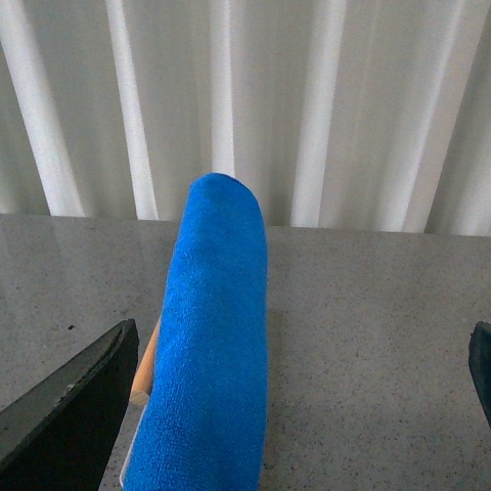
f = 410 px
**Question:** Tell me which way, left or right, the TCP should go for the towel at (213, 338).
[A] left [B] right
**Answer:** [A] left

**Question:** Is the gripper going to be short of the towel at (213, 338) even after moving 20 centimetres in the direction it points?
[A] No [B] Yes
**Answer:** [A] No

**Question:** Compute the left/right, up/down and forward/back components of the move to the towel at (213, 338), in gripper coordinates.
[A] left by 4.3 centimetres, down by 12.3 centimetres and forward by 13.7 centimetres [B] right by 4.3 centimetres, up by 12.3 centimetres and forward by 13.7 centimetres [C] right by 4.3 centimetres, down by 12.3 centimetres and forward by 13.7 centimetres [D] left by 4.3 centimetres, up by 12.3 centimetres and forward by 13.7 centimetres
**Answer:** [A] left by 4.3 centimetres, down by 12.3 centimetres and forward by 13.7 centimetres

